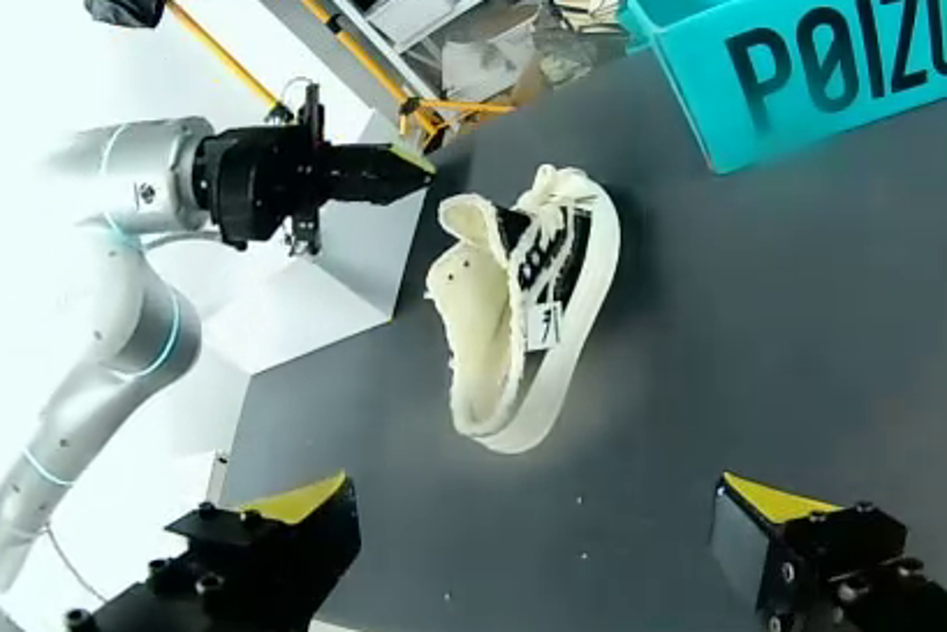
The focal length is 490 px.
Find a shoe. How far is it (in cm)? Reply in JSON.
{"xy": [524, 299], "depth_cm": 34.0}
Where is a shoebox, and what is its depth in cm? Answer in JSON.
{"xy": [850, 28], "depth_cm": 27.2}
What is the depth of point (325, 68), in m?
1.958
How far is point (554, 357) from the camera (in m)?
0.373
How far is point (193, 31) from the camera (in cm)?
104.3
